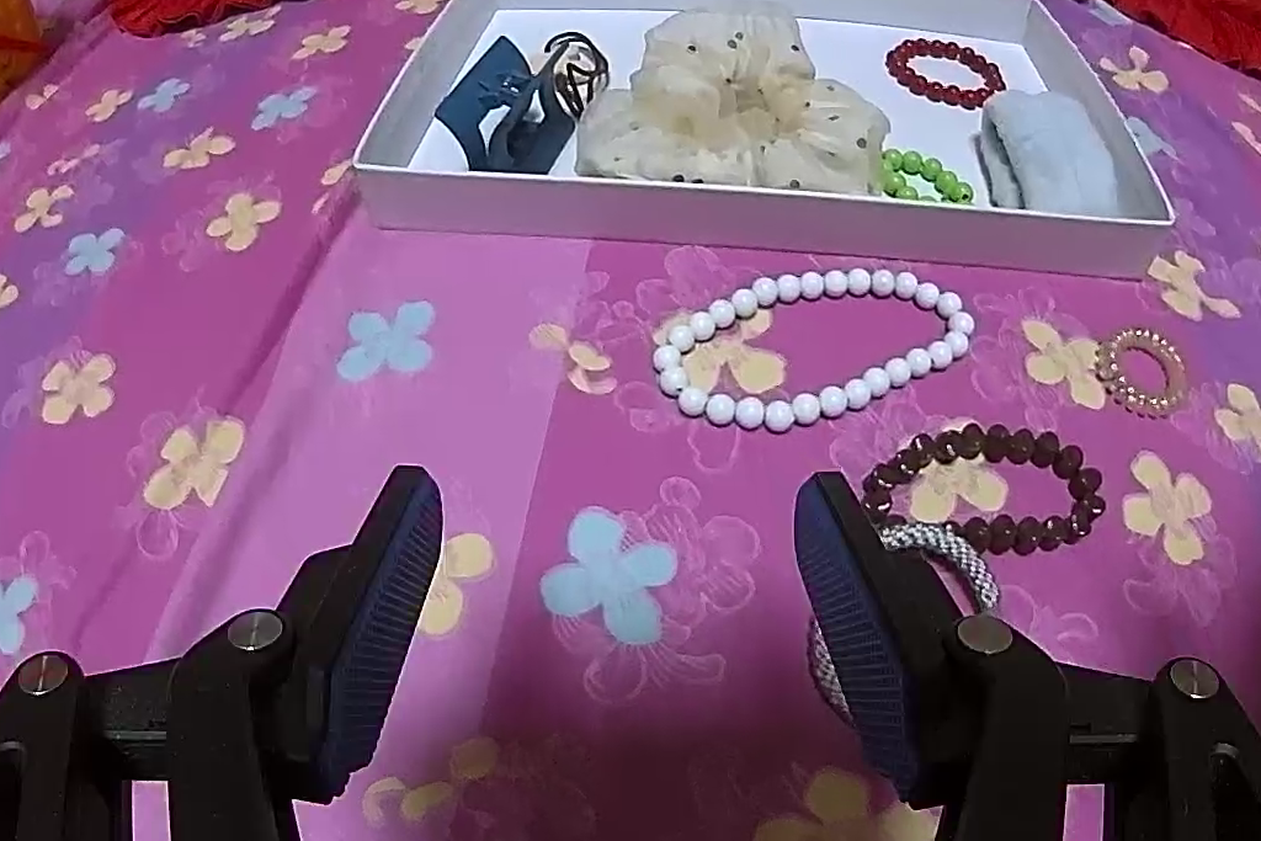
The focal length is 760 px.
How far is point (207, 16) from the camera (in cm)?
48.4
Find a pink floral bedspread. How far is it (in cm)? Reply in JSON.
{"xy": [133, 488], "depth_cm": 22.6}
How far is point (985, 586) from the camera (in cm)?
18.4
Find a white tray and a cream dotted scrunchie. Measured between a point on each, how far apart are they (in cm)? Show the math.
White tray: at (749, 223), depth ≈ 27.8 cm
Cream dotted scrunchie: at (737, 112), depth ≈ 30.5 cm
Difference in the image plane ≈ 4.9 cm
Depth difference = 30.5 - 27.8 = 2.7 cm
Straight-line distance = √(difference in the image plane² + depth difference²) = √(4.9² + 2.7²) = 5.6 cm
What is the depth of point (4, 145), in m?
0.389
